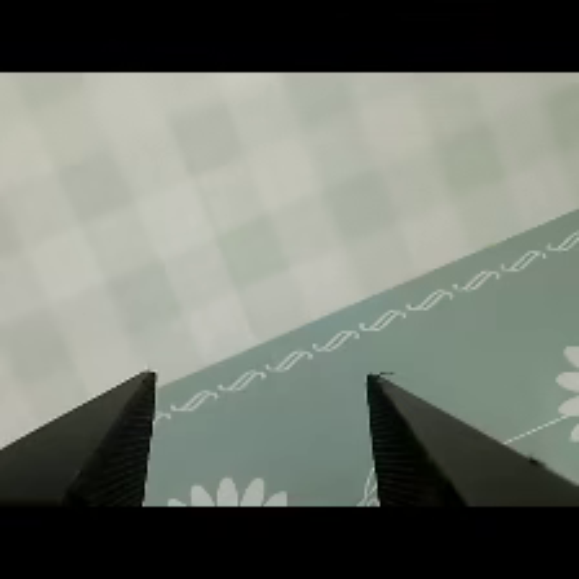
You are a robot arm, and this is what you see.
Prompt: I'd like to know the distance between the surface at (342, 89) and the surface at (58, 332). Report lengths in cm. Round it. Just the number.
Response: 25

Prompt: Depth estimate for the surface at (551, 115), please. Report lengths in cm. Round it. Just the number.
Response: 42

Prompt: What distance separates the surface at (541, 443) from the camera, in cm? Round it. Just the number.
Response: 45

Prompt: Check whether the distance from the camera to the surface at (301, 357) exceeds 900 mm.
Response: Nope.

